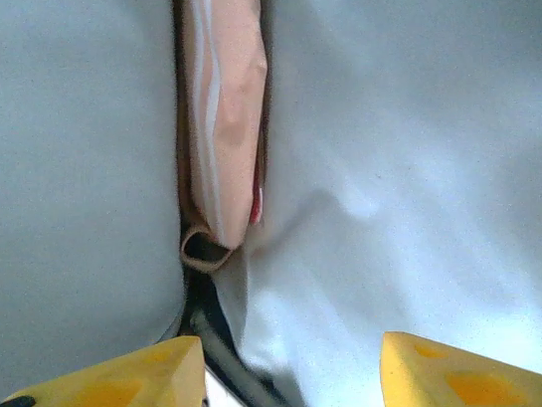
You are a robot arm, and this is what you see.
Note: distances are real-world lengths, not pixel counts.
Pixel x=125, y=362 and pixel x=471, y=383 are 6.5 cm apart.
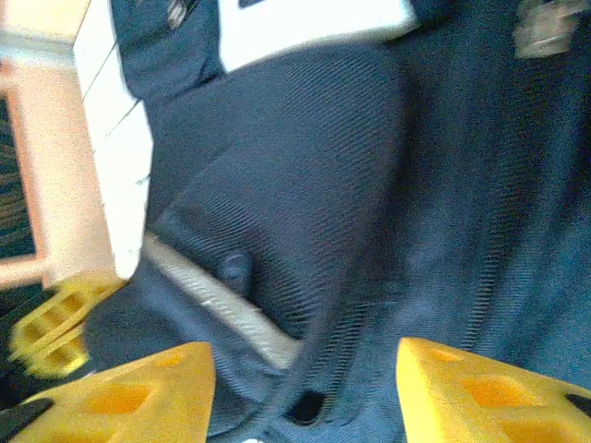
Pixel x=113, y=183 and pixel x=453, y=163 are 62.3 cm apart.
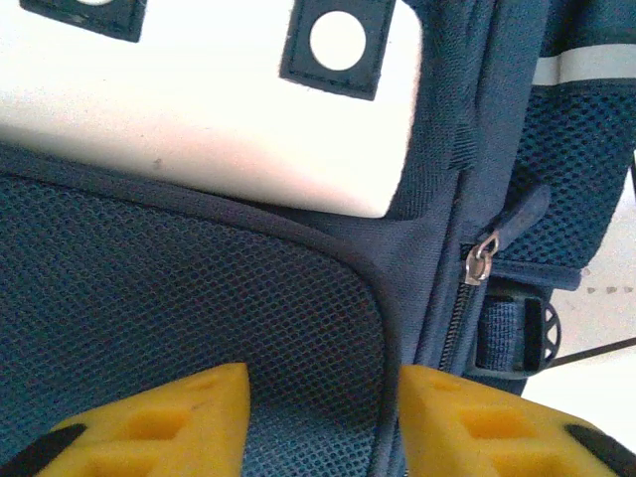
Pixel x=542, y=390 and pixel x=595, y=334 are 4.1 cm apart.
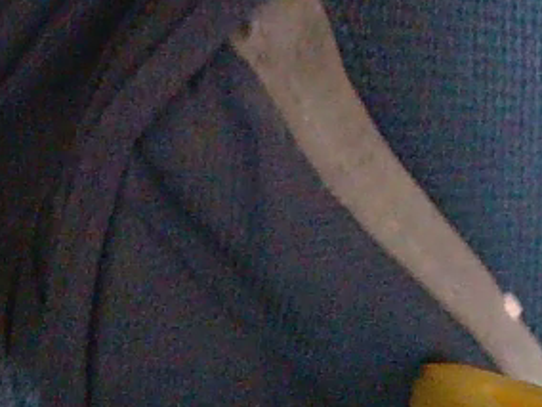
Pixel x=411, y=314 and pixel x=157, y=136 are 3.8 cm apart.
